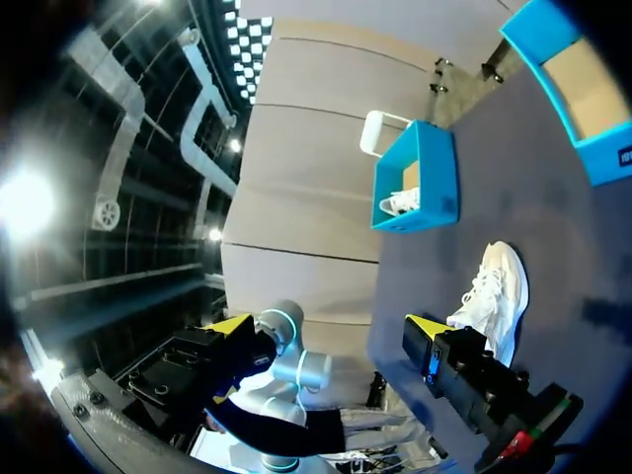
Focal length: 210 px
Operator: Which sits further from the lens, the point at (305, 405) or the point at (162, 329)?
A. the point at (305, 405) B. the point at (162, 329)
Robot: B
Operator: Does the camera see the point at (207, 125) at a greater distance than the point at (280, 179)?
A. Yes B. No
Robot: A
Operator: Camera-to-point at (251, 259) range?
A. 1.77 m B. 1.04 m
Robot: A
Operator: 2.6 m — is the point at (415, 99) closer than that to the camera?
A. Yes B. No
Robot: A
Operator: How far back from the lens is the point at (212, 267)?
A. 1.41 m B. 5.83 m C. 0.70 m D. 2.87 m
Robot: B
